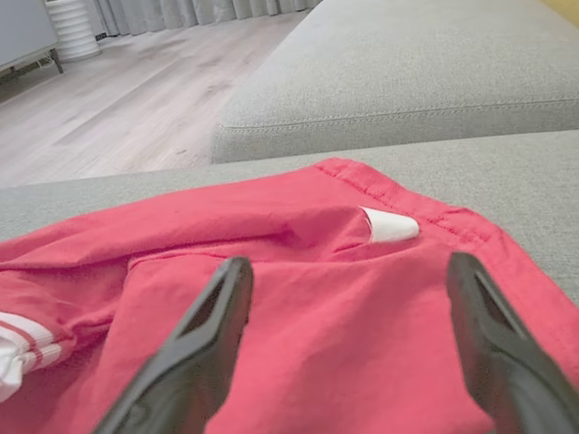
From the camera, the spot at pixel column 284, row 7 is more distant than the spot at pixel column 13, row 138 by 1.57 m.
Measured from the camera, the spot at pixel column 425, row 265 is 0.20 m away.
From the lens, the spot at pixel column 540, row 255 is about 0.22 m away.
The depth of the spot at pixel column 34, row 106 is 2.39 m.
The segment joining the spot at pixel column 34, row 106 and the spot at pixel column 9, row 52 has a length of 0.46 m.
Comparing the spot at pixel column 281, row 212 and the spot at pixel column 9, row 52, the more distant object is the spot at pixel column 9, row 52.
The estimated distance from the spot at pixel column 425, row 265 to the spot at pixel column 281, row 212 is 0.07 m.
